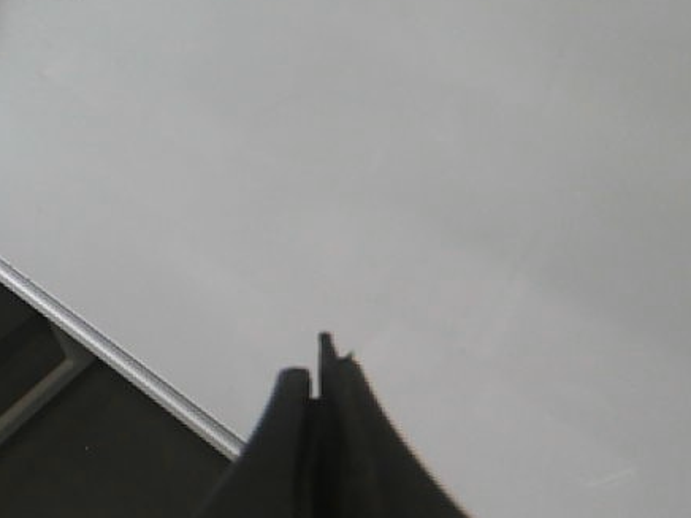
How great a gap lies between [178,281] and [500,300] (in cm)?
21.8

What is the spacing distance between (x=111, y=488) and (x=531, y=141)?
3.615 feet

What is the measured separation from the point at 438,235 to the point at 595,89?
103 mm

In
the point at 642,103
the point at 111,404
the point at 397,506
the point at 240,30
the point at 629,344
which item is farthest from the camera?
the point at 111,404

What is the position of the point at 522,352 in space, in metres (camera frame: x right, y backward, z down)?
(0.085, -0.387, 0.045)

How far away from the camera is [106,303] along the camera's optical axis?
1.801 feet

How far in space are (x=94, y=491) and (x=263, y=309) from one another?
3.079 ft

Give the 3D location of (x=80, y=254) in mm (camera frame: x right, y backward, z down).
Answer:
(-190, -553, -3)

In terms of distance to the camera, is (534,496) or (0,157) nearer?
(534,496)

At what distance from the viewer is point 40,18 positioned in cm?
52.0

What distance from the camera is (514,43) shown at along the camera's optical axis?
14.01 inches

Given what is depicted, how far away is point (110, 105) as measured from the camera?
1.651 ft

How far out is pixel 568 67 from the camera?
34.6 centimetres

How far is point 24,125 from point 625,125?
1.362ft

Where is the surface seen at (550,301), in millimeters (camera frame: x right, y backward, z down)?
(96, -373, 20)

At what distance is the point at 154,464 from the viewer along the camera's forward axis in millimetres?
1288

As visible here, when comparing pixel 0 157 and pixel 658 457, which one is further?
pixel 0 157

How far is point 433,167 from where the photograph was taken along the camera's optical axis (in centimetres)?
39.0

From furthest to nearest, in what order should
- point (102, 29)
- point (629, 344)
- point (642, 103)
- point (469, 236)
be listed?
point (102, 29) → point (469, 236) → point (629, 344) → point (642, 103)

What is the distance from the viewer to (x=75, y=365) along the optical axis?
4.542ft

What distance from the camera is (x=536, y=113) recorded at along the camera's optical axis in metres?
0.358

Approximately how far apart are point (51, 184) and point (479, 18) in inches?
13.38

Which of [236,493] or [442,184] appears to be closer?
[236,493]
